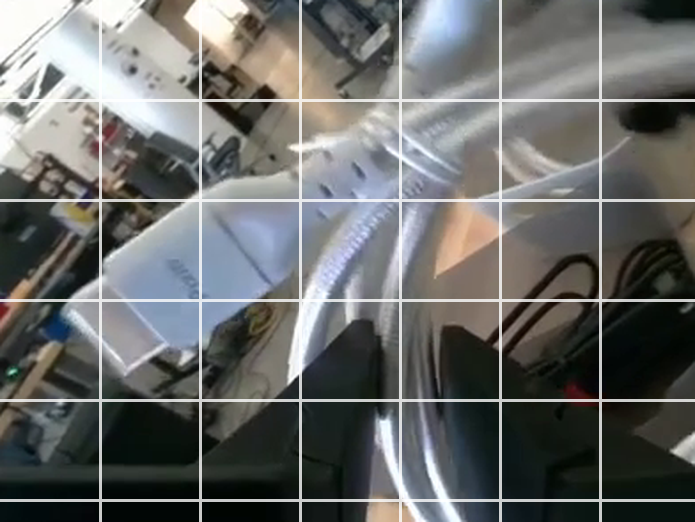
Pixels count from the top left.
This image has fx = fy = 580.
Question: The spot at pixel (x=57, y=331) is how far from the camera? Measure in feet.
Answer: 9.7

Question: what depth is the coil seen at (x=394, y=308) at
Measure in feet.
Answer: 0.3

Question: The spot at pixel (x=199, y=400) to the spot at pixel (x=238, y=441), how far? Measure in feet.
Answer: 10.8

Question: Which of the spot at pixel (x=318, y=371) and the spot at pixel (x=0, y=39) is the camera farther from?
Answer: spot at pixel (x=0, y=39)

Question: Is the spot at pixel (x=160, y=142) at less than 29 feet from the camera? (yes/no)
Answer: Yes.

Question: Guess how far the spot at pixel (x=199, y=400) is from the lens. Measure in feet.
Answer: 10.4

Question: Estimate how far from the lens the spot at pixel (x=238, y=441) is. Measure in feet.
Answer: 0.2

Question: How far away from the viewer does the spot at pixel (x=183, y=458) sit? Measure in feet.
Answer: 8.8

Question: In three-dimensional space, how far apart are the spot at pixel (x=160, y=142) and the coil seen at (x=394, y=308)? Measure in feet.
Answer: 13.8

